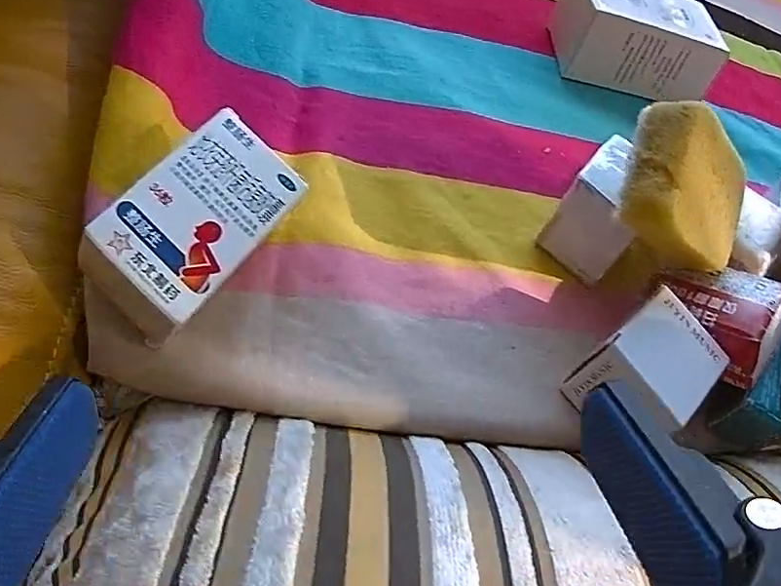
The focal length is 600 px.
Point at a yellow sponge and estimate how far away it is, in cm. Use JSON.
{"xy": [685, 182], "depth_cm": 17.7}
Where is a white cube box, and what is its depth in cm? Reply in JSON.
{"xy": [636, 37], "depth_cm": 28.7}
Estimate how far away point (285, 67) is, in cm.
28.0
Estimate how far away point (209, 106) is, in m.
0.253
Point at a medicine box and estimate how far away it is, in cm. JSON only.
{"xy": [170, 240], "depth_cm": 17.4}
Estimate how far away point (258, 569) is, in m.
0.127
